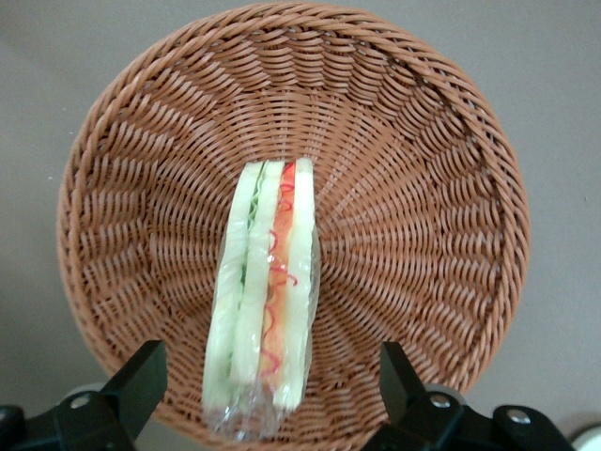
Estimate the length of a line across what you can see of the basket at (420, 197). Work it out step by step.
Real span ≈ 29.1 cm
Edges: (57, 226), (528, 226)
Span in pixels = 528 - 57 = 471 px
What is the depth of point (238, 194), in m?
0.22
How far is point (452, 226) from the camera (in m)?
0.26
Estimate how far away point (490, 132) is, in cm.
20.9
